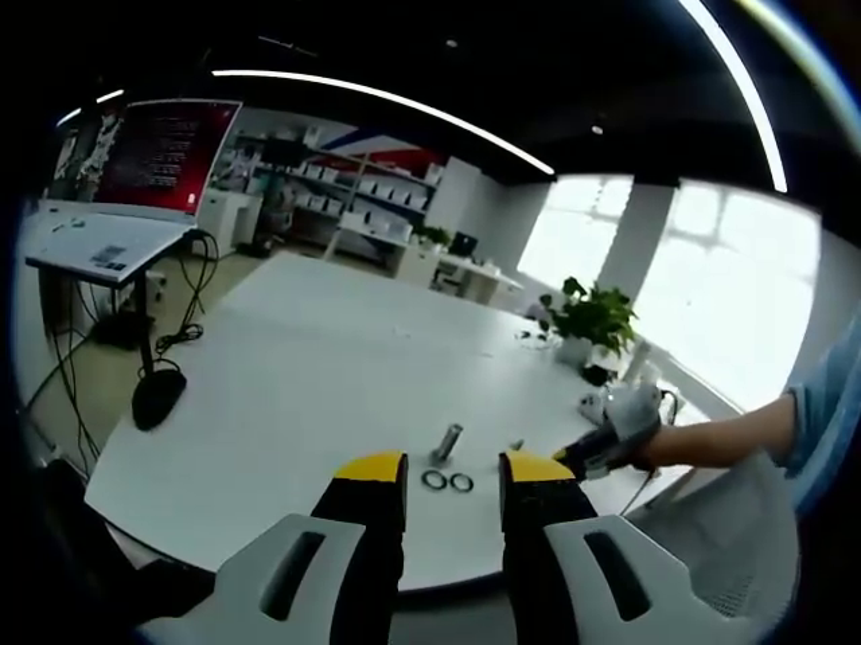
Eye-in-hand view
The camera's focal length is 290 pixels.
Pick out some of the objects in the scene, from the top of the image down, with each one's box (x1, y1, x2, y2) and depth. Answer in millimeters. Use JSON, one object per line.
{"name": "black computer monitor", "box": [261, 138, 308, 167], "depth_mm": 2974}
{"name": "white cabinet", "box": [194, 189, 261, 257], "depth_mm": 2595}
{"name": "white desk", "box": [323, 220, 522, 309], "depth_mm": 3200}
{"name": "green potted plant", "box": [416, 224, 453, 253], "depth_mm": 3570}
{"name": "black computer monitor", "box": [448, 231, 478, 258], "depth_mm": 3866}
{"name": "white cabinet", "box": [394, 246, 440, 289], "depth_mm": 3205}
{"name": "white desk", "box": [86, 253, 591, 590], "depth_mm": 447}
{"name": "green potted plant", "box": [537, 277, 636, 368], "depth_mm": 1013}
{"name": "white cabinet", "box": [488, 282, 523, 313], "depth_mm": 3649}
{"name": "metal cylinder", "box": [432, 423, 463, 464], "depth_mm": 364}

